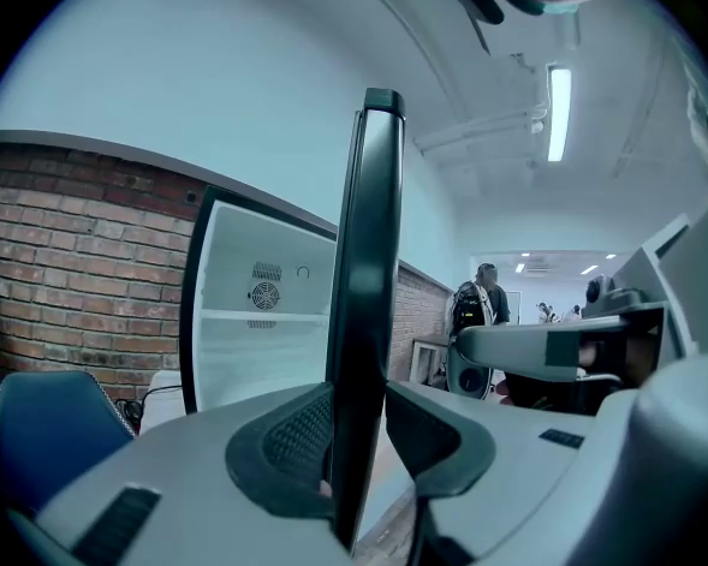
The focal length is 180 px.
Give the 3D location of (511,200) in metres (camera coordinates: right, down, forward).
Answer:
(2.431, -1.323, 2.162)

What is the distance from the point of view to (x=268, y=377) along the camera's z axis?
51.9 cm

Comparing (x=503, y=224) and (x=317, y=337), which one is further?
(x=503, y=224)

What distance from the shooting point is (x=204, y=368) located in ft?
1.25

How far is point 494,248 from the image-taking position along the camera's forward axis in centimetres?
237.4

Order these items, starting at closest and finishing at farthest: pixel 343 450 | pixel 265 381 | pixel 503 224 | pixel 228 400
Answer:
pixel 343 450, pixel 228 400, pixel 265 381, pixel 503 224

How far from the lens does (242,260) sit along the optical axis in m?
0.45

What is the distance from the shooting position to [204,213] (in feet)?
0.81

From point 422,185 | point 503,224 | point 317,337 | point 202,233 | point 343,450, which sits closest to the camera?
point 343,450

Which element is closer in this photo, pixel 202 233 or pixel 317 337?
pixel 202 233

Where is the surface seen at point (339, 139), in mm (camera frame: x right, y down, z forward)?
(-82, -792, 863)

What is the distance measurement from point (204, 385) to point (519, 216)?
3.63 m

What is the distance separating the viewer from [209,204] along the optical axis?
0.25 m

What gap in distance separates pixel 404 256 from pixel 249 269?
3.820 ft

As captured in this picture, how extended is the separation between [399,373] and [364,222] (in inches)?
72.74

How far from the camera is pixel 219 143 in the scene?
456mm

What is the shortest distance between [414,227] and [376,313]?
1591 millimetres

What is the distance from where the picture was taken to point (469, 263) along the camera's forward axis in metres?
2.79

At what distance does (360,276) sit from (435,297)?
99.51 inches

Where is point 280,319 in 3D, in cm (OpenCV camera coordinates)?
(-23.4, 11.4, 55.0)

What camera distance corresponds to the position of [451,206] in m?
2.49

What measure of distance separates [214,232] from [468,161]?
2.86 meters

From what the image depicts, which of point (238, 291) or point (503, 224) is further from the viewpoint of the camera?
point (503, 224)
